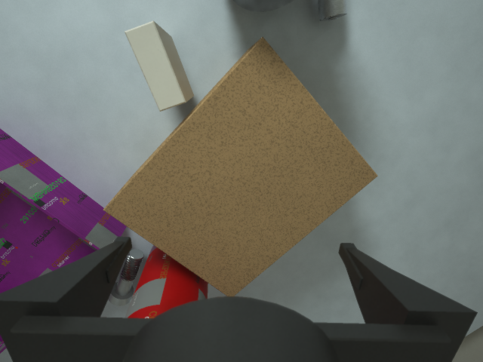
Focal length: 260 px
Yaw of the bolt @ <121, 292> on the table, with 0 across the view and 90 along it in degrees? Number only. 65
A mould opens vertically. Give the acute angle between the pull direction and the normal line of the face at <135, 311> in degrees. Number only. 89
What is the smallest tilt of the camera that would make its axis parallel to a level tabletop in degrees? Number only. 68
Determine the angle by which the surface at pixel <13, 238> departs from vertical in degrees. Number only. 90
